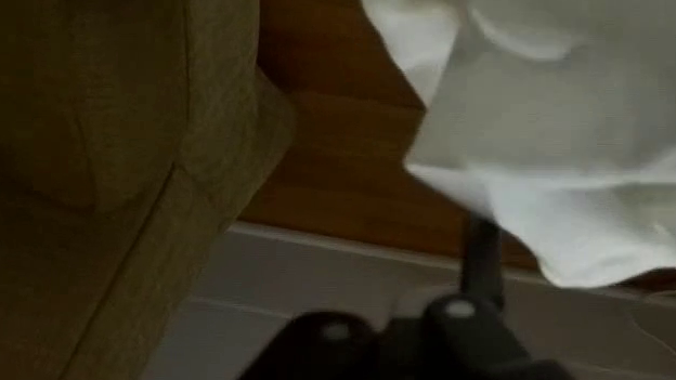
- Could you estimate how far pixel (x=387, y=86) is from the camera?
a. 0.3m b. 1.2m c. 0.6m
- b
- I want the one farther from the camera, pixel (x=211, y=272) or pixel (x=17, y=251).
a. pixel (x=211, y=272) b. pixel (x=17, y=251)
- a
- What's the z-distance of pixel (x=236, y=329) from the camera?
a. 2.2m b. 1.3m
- b
